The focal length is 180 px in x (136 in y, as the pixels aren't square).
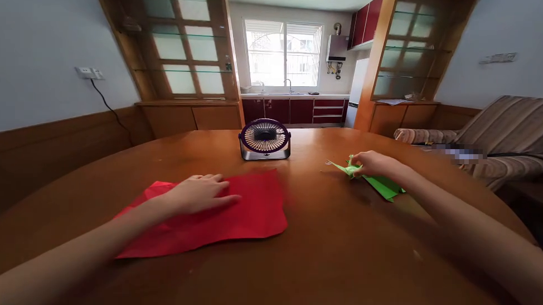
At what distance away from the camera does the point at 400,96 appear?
191.7cm

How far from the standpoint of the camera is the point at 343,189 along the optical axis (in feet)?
1.407

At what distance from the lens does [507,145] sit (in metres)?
1.053

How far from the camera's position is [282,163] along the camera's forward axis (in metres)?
0.573

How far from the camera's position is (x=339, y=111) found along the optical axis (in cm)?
319.6

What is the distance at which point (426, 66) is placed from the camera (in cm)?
171.9

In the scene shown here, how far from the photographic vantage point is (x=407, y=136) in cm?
142.1

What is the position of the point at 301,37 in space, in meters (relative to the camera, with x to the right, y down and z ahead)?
(0.691, -3.569, 3.833)

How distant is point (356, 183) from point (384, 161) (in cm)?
14.8

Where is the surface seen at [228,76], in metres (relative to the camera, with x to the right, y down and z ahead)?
(-0.422, -1.020, 1.799)

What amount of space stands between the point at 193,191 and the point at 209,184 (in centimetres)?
3.4

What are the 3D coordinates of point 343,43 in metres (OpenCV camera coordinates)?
(1.300, -2.651, 2.893)

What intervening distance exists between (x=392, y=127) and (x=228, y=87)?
1.861 m

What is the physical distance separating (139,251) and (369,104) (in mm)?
2155

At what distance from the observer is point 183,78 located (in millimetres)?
1956

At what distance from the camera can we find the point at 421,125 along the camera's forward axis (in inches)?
69.25
